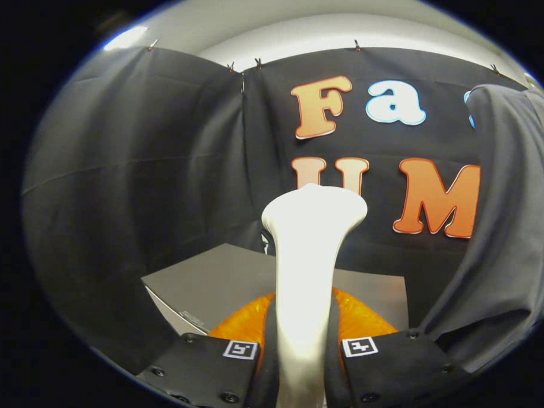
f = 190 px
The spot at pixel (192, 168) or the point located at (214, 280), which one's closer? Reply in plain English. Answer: Going with the point located at (214, 280).
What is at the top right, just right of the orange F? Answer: A letter "a"
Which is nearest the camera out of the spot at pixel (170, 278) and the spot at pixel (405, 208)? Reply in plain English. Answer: It looks like the spot at pixel (170, 278) is nearer.
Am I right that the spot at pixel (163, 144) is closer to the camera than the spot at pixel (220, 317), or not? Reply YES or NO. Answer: NO
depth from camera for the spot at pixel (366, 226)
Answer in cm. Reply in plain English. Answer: The depth is 69.2 cm.
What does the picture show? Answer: A gripper holds a long white object with a flared end in front of black curtains, with large orange and blue-edged letters on the right.
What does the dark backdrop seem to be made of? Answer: Black fabric
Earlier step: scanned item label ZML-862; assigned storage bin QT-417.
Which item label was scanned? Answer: The scanned item label was ZML-862.
